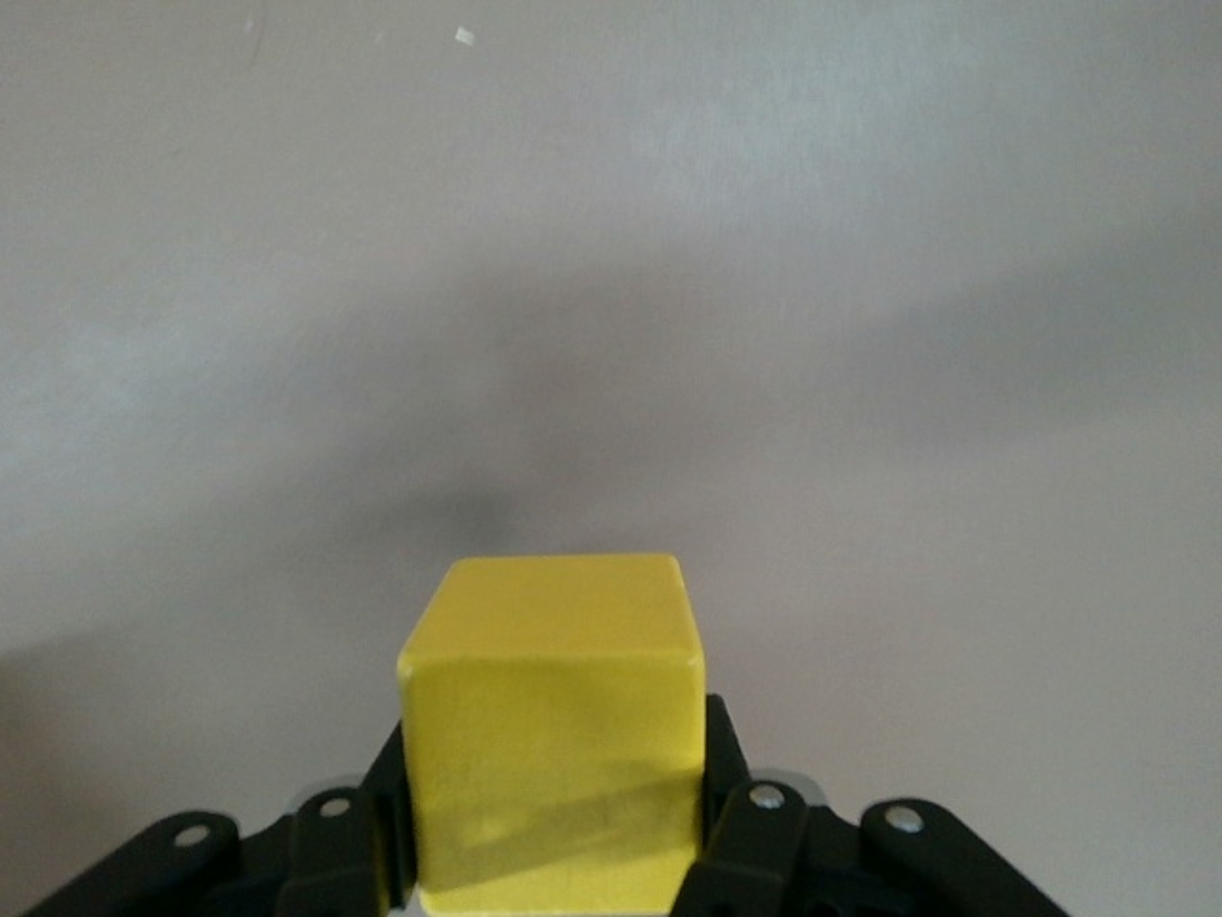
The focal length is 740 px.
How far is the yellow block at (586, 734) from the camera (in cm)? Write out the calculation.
True size ≈ 4.9 cm
Edges: (405, 739), (702, 732)
Size in the image = √((702 − 405)² + (739 − 732)²) = 297 px
Depth = focal length × true size / size in the image = 740 × 4.9 / 297 = 12.2 cm
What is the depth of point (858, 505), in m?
0.299
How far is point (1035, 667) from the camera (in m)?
0.318
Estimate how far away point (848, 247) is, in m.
0.268
